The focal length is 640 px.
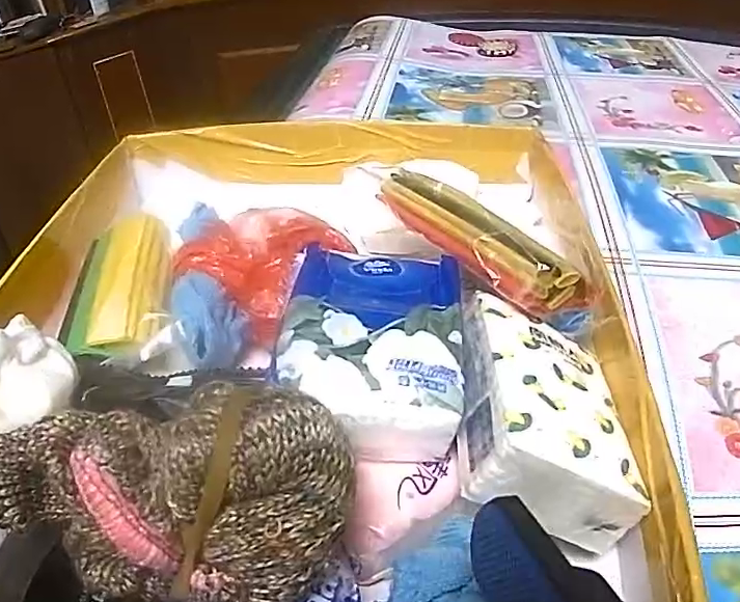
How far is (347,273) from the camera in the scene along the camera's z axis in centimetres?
20.5

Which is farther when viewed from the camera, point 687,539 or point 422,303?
point 422,303

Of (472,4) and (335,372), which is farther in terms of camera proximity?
(472,4)

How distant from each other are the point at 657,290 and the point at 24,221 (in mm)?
1682

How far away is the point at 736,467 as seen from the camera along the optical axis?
7.79 inches

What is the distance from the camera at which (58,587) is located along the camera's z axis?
126 mm

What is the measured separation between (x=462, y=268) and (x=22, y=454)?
0.150 metres

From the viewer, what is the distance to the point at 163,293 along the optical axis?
241 mm

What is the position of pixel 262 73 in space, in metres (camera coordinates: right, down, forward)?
(-0.234, -0.531, 1.404)

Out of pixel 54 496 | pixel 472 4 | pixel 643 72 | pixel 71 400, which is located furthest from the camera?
pixel 472 4

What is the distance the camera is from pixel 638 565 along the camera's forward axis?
153 mm

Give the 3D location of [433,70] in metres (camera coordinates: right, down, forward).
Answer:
(0.062, -0.202, 0.540)

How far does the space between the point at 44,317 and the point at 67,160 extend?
1.358 m

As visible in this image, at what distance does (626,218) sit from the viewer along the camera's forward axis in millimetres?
332

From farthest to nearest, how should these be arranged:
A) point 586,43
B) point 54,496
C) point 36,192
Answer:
1. point 36,192
2. point 586,43
3. point 54,496

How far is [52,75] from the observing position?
1.280 metres

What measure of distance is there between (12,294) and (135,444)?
0.481 ft

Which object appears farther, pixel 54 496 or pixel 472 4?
pixel 472 4

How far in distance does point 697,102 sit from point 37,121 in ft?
4.690

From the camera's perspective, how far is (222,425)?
12.7 cm

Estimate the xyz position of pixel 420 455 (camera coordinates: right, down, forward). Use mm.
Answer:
(15, 42, 173)

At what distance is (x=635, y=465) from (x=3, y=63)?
1.573 meters

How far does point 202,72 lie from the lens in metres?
1.414
